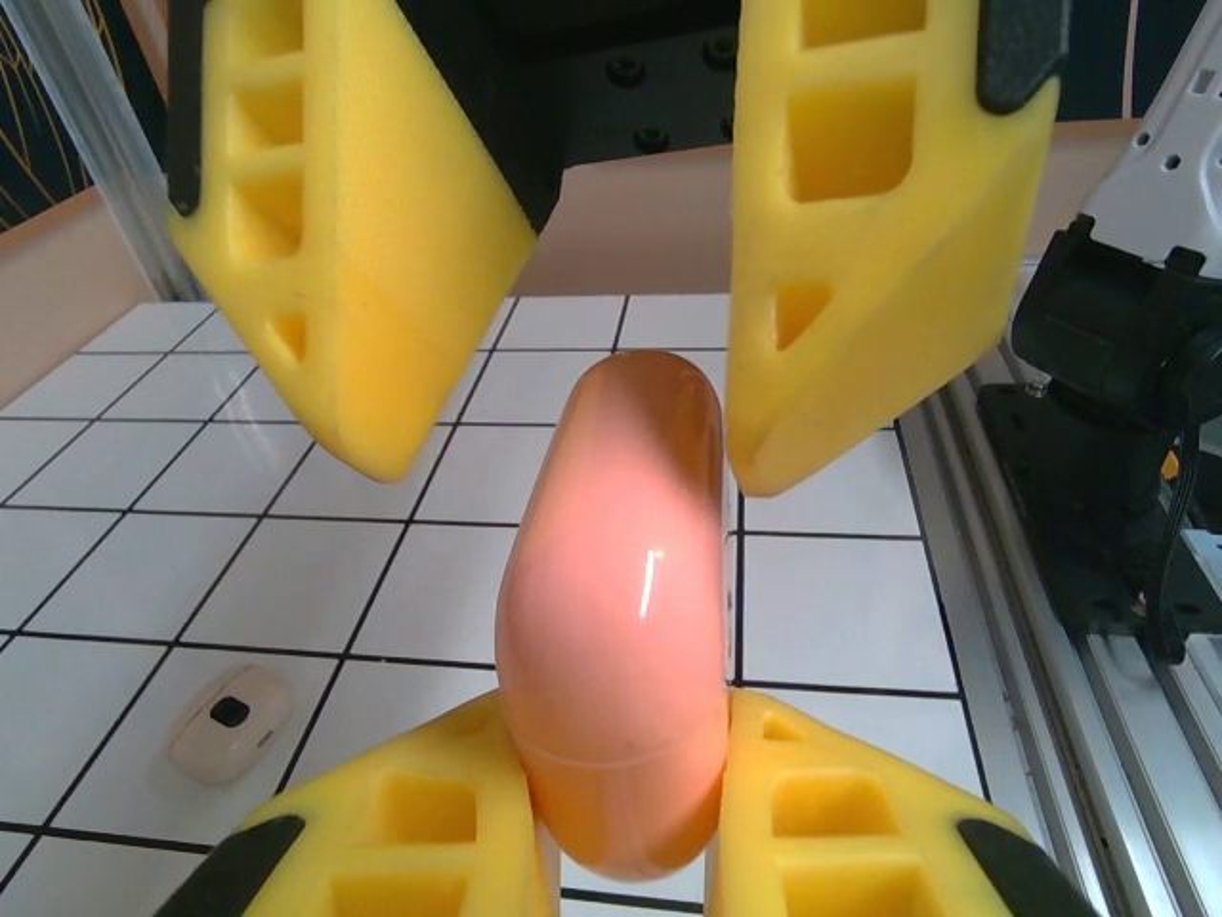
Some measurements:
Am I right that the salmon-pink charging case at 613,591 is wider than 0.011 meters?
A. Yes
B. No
A.
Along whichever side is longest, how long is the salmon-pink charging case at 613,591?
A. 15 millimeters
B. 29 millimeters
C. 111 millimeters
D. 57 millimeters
D.
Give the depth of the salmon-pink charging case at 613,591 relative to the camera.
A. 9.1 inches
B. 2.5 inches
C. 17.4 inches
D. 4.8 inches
B.
